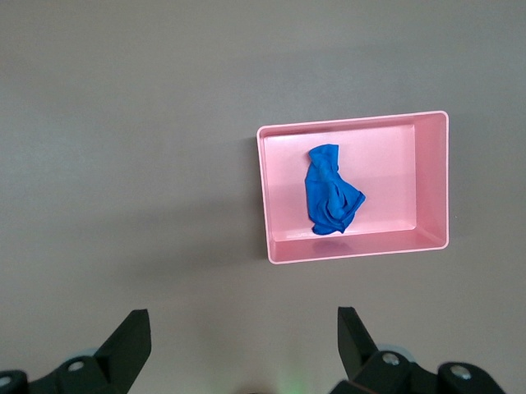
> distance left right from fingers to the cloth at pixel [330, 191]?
Right by 13.4 centimetres
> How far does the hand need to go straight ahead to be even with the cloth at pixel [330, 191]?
Roughly 41.9 centimetres
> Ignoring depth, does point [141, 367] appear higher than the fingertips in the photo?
No
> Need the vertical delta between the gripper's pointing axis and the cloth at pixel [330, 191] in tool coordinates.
Up by 2.3 centimetres
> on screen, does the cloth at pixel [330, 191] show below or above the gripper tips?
Above
